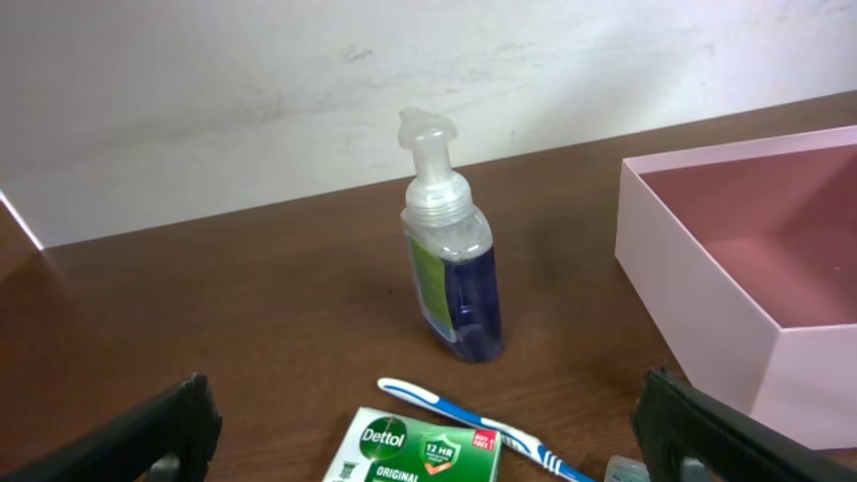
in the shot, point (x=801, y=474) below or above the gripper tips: below
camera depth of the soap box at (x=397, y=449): 23.5 centimeters
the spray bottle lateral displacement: 1.1 centimeters right
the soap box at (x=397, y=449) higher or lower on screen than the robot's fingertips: lower
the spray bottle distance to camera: 26.1 centimeters
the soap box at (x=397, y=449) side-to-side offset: 1.7 centimeters left
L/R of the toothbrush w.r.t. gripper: left
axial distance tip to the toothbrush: 15.1 centimeters
